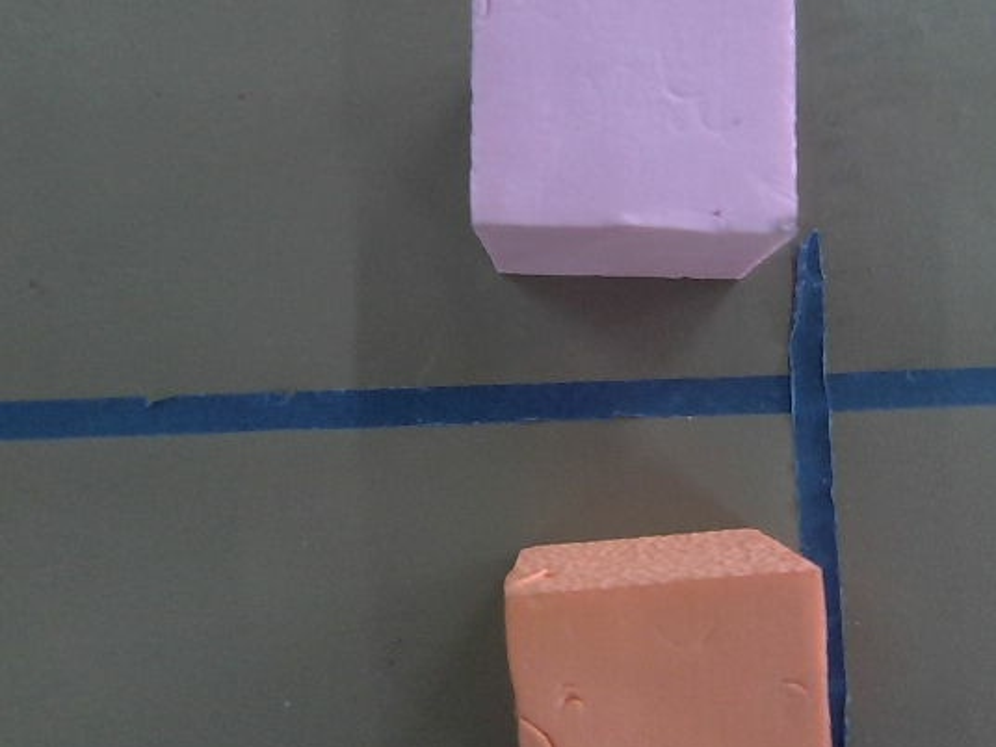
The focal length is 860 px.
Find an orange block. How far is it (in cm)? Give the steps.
Pixel: (666, 656)
Endpoints: (512, 671), (825, 656)
Apparent span = √((825 - 512)² + (671 - 656)²) = 313 px
Real span ≈ 5.8 cm
Depth = focal length × real span / apparent span = 860 × 5.8 / 313 = 15.9 cm
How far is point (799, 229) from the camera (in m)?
0.223
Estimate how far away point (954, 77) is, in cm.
22.8
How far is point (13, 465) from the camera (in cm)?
21.3
